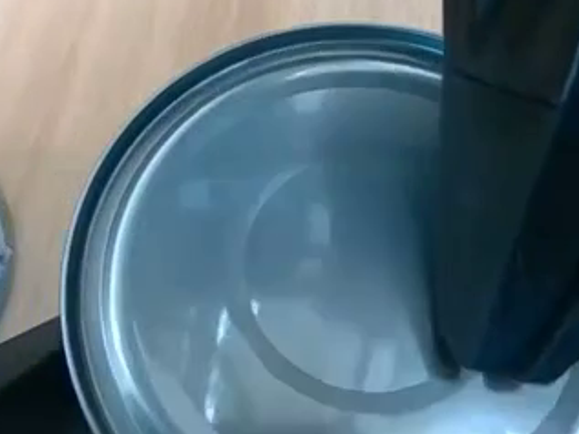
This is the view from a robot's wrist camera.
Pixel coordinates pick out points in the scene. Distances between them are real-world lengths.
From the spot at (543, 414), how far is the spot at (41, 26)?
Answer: Around 176 mm.
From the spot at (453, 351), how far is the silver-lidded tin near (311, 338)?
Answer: Around 20 mm.
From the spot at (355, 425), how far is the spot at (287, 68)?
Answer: Around 52 mm.
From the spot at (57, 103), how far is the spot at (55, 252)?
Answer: Around 47 mm.
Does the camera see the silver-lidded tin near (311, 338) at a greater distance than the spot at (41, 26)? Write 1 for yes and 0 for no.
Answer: 0
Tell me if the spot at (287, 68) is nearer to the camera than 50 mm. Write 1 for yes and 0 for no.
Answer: 0
